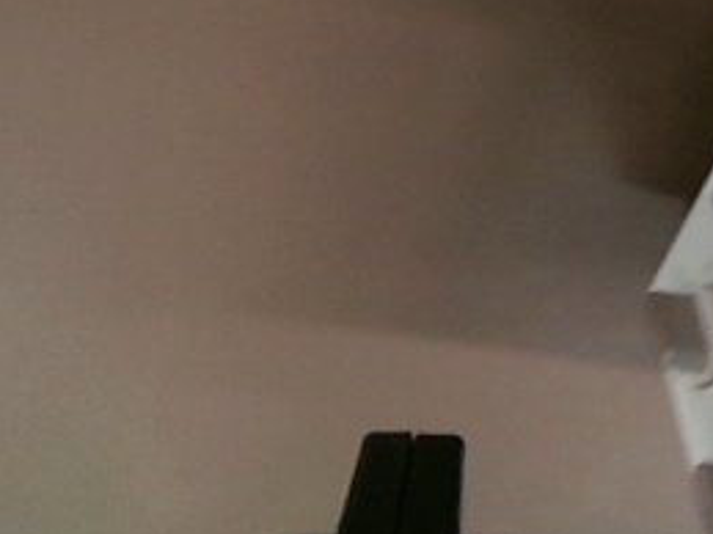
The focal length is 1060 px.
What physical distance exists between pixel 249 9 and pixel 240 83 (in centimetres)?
3.2

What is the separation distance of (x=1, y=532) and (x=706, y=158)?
40.0 centimetres

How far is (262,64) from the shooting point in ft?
1.274

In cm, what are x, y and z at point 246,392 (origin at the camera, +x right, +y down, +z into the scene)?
(-4.9, 5.6, 51.5)

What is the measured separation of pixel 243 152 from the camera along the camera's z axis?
417 mm

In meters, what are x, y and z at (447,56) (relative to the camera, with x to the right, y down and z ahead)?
(0.033, -0.078, 0.385)

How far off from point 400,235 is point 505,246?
0.045 m

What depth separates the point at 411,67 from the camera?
38.9 centimetres

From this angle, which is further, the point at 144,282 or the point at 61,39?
the point at 144,282

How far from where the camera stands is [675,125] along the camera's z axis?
40.7 centimetres

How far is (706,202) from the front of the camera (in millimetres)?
390

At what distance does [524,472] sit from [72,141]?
0.950 ft

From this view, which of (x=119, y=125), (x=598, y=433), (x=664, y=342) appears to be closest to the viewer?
(x=664, y=342)

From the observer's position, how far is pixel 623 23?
374 mm

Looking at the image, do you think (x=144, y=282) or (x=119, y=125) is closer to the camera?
(x=119, y=125)

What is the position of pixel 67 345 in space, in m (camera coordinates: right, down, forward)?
(-0.124, 0.032, 0.490)

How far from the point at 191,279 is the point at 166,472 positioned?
5.24 inches

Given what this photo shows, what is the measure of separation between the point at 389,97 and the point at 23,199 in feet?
0.491

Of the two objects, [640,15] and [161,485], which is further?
[161,485]

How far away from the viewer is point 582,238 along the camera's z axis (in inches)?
17.68

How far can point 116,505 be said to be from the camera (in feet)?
1.882

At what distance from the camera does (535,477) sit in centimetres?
56.6

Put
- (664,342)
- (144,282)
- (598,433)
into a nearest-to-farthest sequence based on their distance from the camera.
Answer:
(664,342) → (144,282) → (598,433)
